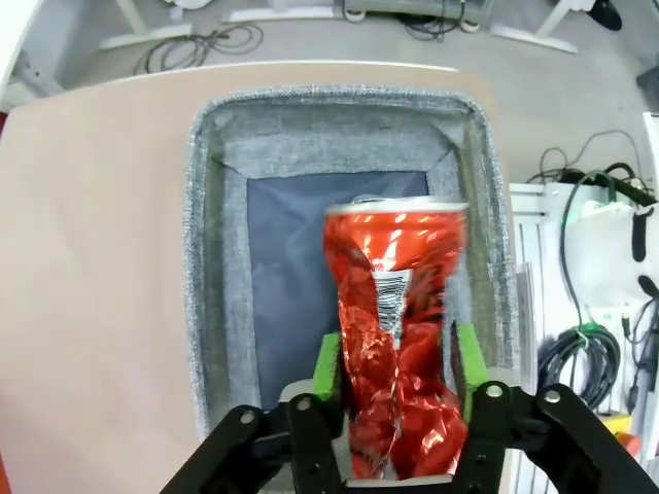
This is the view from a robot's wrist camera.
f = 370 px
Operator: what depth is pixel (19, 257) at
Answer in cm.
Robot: 31.2 cm.
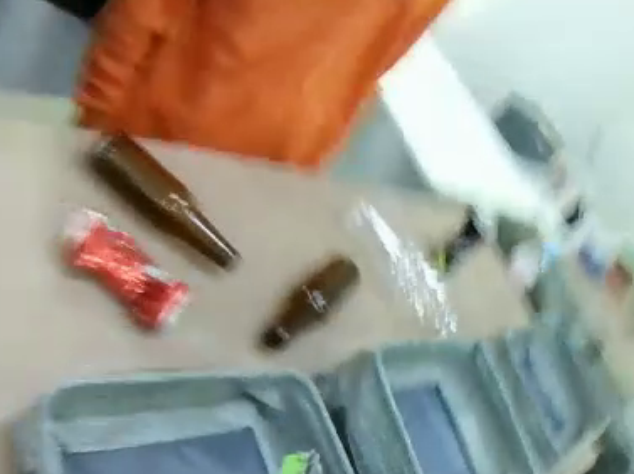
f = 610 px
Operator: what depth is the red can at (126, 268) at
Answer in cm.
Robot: 55.6 cm.
